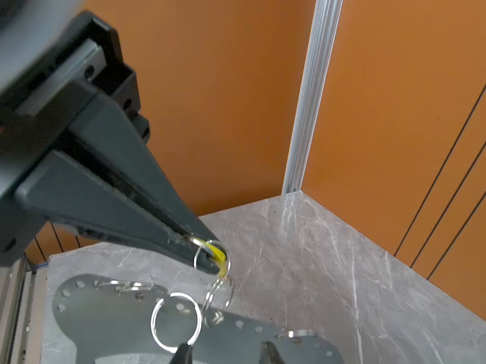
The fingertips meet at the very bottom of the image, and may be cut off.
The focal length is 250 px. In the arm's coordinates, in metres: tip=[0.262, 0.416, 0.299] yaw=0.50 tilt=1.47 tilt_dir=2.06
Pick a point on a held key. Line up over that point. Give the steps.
Held key: at (220, 262)
Where the gripper would land: below the picture
Offset right in the picture: about -0.002 m
Offset up in the picture: about 0.032 m
Picture right, in the arm's axes = (cos(yaw), sin(yaw)) = (cos(0.50), sin(0.50)) = (0.878, 0.479)
Picture up, in the arm's axes = (-sin(yaw), cos(yaw)) = (-0.479, 0.878)
Move = offset right * picture right + offset up * picture up = -0.002 * (0.878, 0.479) + 0.032 * (-0.479, 0.878) = (-0.017, 0.027) m
New position = tip + move = (0.262, 0.416) + (-0.017, 0.027) = (0.245, 0.443) m
Length of the move = sqrt((-0.017)^2 + 0.027^2) = 0.032 m
Lined up before moving (within 0.02 m)? 0.032 >= 0.02, so no
